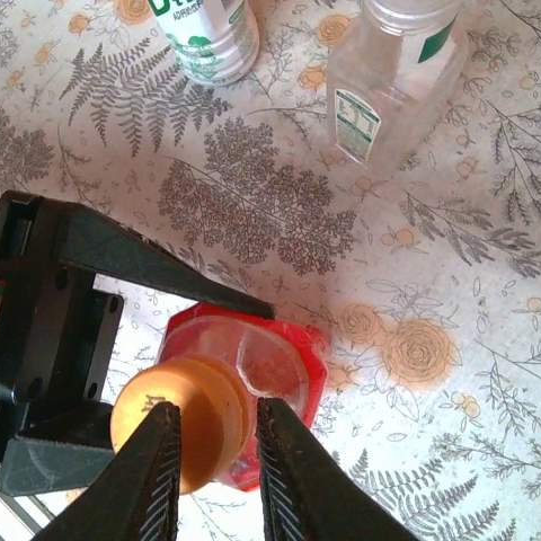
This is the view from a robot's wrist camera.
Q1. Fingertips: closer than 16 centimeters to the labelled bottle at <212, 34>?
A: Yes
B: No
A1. B: No

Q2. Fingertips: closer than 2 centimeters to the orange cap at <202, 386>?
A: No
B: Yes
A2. B: Yes

